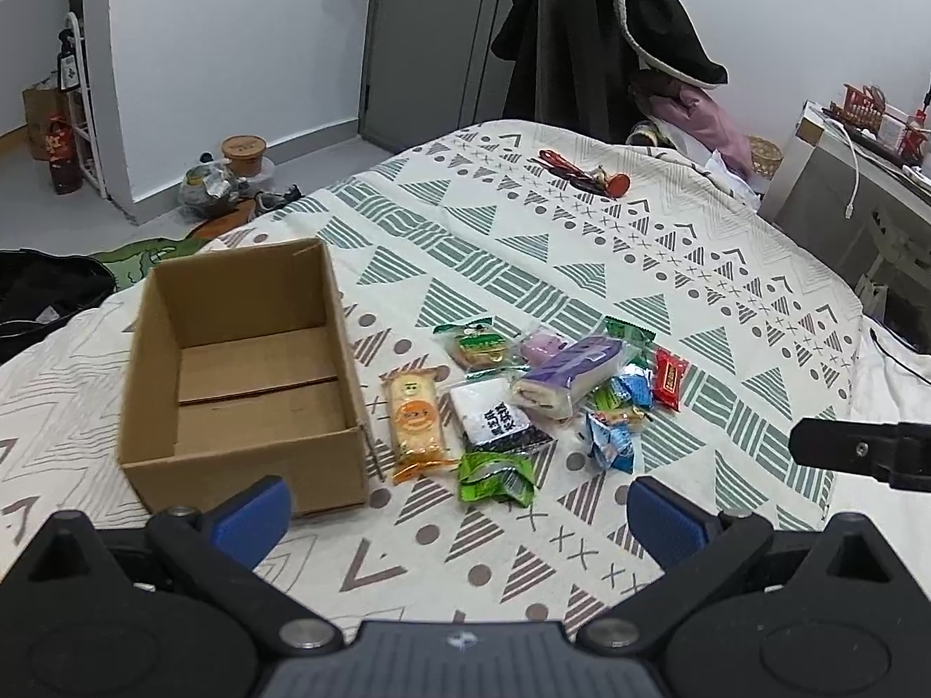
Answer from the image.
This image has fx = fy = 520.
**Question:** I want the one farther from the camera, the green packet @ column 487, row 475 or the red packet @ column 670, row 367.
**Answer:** The red packet

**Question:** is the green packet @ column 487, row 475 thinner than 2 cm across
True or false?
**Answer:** False

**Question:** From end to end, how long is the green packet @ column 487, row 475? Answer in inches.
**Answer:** 2.2 in

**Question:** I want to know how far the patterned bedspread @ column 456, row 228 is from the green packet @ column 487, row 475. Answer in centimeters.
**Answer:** 37.1 cm

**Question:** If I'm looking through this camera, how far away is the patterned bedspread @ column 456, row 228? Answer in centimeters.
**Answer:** 63.6 cm

